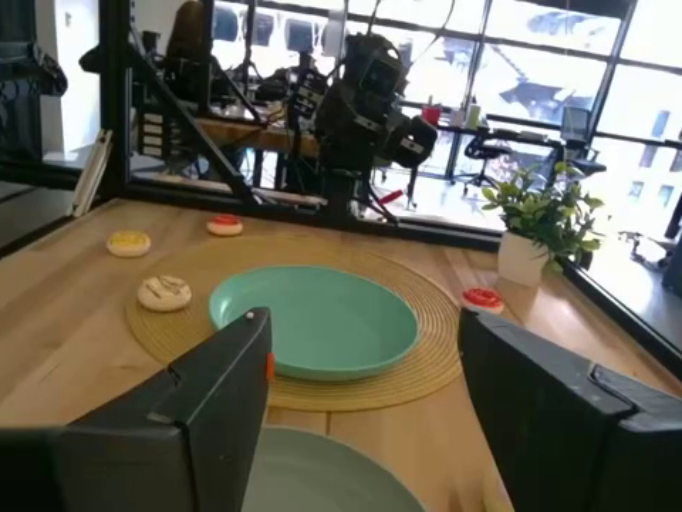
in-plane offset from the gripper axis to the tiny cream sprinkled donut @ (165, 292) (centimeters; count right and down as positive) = (-17.5, 13.8)
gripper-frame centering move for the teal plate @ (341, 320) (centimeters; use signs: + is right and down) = (-0.1, 17.1)
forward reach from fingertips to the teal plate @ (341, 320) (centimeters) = 32.3
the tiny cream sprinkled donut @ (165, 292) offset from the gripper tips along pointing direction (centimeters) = 31.9
